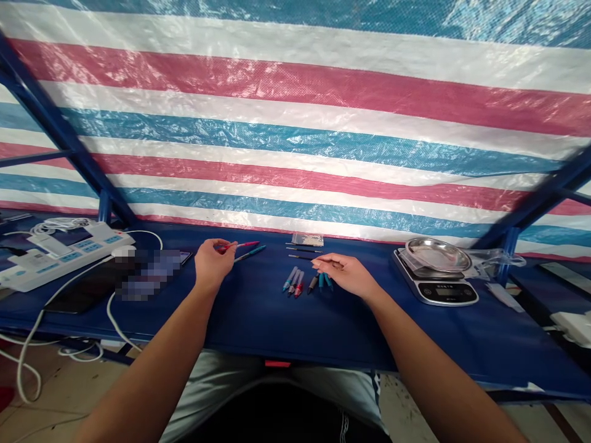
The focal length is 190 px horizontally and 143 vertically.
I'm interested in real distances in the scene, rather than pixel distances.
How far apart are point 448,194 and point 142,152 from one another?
0.822 m

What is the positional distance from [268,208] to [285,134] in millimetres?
279

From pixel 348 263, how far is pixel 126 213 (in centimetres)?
72.2

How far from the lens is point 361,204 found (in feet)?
1.895

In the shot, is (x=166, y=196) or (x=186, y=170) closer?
(x=186, y=170)

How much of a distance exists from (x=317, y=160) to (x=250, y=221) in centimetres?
33.3

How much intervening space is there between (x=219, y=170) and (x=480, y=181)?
2.243ft

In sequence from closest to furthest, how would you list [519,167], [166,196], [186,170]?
1. [519,167]
2. [186,170]
3. [166,196]

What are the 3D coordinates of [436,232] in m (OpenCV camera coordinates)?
(0.419, 0.042, 0.554)

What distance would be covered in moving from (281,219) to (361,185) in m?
0.281

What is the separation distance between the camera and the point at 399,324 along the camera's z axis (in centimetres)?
30.7

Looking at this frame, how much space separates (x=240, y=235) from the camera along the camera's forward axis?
0.646 metres

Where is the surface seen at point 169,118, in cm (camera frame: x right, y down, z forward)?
(-29.8, -32.3, 46.8)

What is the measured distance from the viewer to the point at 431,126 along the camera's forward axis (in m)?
0.384

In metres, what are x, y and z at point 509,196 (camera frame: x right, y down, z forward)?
(0.527, -0.082, 0.449)

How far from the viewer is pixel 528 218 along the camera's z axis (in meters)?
0.463

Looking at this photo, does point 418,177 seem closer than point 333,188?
Yes

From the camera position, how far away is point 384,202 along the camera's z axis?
562 mm

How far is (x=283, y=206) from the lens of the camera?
610mm

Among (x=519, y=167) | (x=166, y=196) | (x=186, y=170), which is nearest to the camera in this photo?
(x=519, y=167)

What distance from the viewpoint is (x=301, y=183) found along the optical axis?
0.558 m

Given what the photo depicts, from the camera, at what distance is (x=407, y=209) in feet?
1.804

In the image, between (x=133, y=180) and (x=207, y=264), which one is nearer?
(x=207, y=264)
